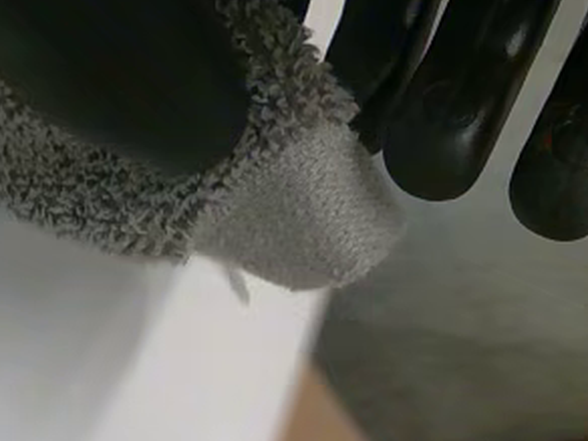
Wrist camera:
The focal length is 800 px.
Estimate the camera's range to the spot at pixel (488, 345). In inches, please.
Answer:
around 34.5 inches
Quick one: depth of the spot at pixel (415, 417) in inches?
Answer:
around 39.0 inches
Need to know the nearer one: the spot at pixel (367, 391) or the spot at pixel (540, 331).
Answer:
the spot at pixel (540, 331)
